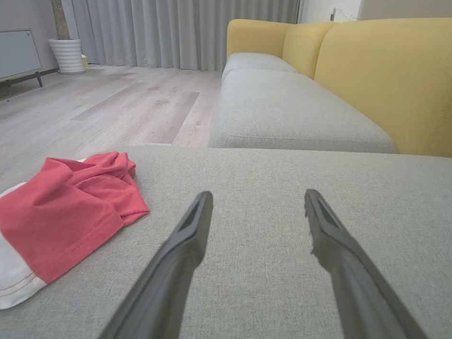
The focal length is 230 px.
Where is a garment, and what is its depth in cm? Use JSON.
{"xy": [50, 220], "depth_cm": 20.9}
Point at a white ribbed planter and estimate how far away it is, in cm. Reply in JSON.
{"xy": [65, 47], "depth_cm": 253.3}
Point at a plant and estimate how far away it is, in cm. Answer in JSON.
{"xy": [58, 7], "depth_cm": 242.8}
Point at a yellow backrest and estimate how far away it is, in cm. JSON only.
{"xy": [445, 77], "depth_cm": 58.8}
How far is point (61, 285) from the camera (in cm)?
20.8
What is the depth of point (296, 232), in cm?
27.5
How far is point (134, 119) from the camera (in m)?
1.574
